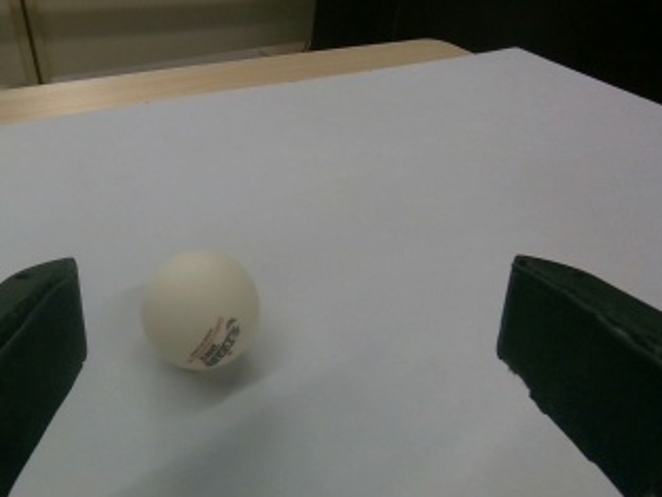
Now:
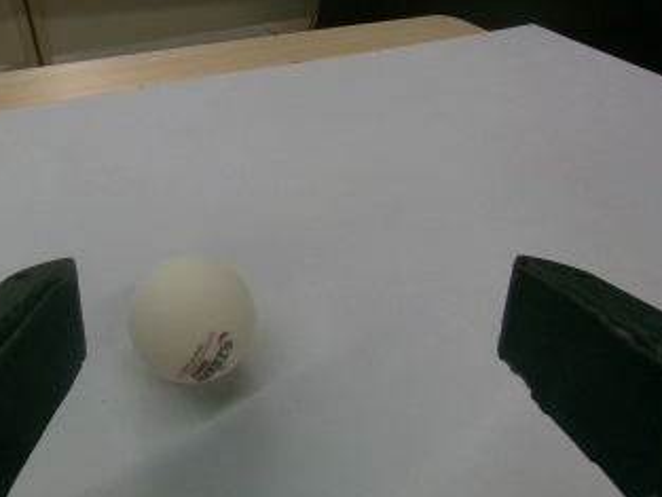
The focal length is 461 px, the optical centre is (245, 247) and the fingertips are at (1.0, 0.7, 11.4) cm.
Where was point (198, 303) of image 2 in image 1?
[208, 292]
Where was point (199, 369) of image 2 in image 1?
[208, 353]
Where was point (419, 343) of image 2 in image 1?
[418, 338]
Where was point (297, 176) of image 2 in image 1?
[296, 185]
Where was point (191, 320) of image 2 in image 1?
[201, 308]
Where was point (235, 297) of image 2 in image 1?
[242, 288]
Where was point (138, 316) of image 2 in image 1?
[151, 306]
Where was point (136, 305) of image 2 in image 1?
[149, 297]
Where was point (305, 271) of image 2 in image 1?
[306, 272]
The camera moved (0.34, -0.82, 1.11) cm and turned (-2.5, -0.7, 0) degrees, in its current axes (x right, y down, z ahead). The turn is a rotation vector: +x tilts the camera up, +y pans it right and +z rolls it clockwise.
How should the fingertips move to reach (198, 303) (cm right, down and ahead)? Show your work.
Match in image 1: (208, 292)
Lens distortion: small
Corrected for the turn = (208, 292) rotated by (2.5, 0.7, 0) degrees = (214, 272)
Shift in y = 272 − 303 = -31 px
Pixels from centre = 272 − 247 = 25 px
Depth = (focal length × move down − pixels from centre × move ahead) / shift = (461 × (-0.82) − 25 × 1.11) / (-31) = (-378.02 − 27.75) / (-31) = -405.77 / (-31) = 13.1 cm
Right of the camera = (x − centre x) × depth / focal length = (198 − 245) × 13.1 / 461 = -1.3 cm
Down from the camera = (y − centre y) × depth / focal length = (303 − 247) × 13.1 / 461 = 1.6 cm
From the fingertips = (right, down, depth) − fingertips = (-1.3, 1.6, 13.1) − (1.0, 0.7, 11.4) = (-2.3, 0.9, 1.7) cm
Between the fingers? maybe
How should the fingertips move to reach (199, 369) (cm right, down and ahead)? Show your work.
Match in image 1: (208, 353)
Lens distortion: small
Corrected for the turn = (208, 353) rotated by (2.5, 0.7, 0) degrees = (214, 332)
Shift in y = 332 − 369 = -37 px
Pixels from centre = 332 − 247 = 85 px
Depth = (focal length × move down − pixels from centre × move ahead) / shift = (461 × (-0.82) − 85 × 1.11) / (-37) = (-378.02 − 94.35) / (-37) = -472.37 / (-37) = 12.8 cm
Right of the camera = (x − centre x) × depth / focal length = (199 − 245) × 12.8 / 461 = -1.3 cm
Down from the camera = (y − centre y) × depth / focal length = (369 − 247) × 12.8 / 461 = 3.4 cm
From the fingertips = (right, down, depth) − fingertips = (-1.3, 3.4, 12.8) − (1.0, 0.7, 11.4) = (-2.3, 2.7, 1.4) cm
Between the fingers? no
